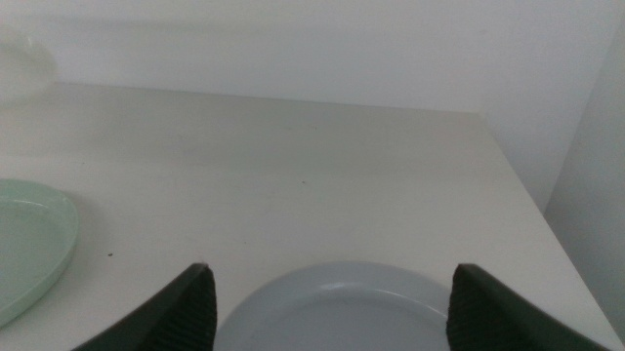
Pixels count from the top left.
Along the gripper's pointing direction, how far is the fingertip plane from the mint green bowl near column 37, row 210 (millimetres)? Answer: Around 254mm.
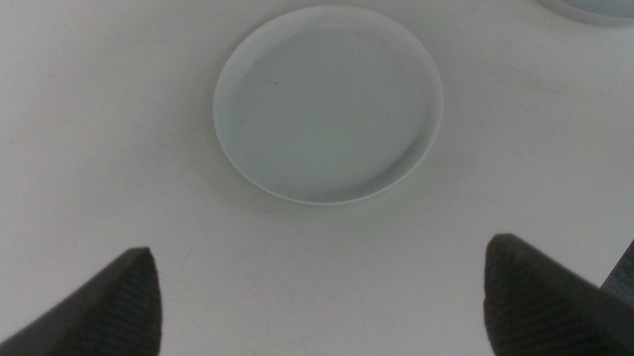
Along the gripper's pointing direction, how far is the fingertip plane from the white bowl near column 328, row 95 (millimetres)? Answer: Around 344mm.
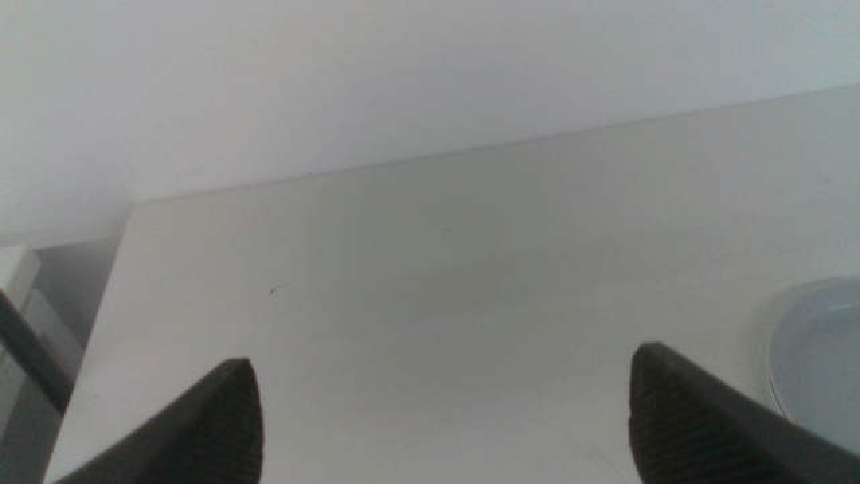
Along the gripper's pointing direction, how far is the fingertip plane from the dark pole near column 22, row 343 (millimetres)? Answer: Around 251mm.
